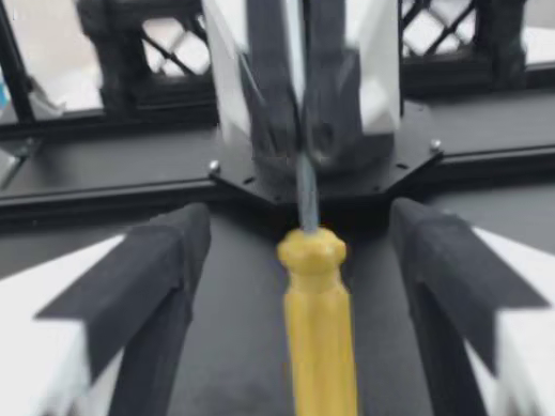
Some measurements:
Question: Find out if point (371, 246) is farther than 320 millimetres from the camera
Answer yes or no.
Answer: yes

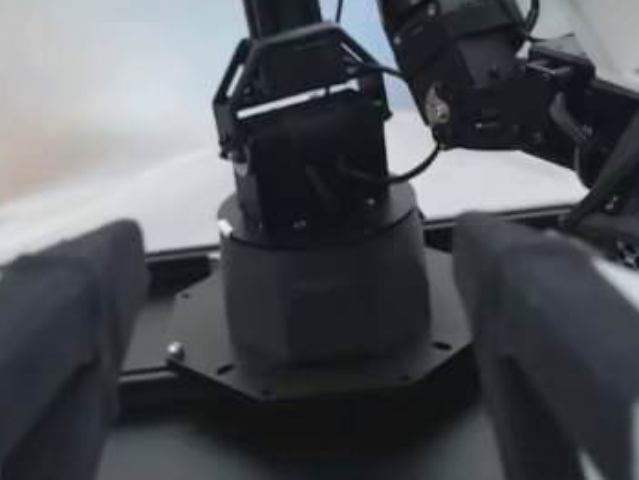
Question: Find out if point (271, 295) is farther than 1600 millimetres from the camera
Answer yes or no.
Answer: no

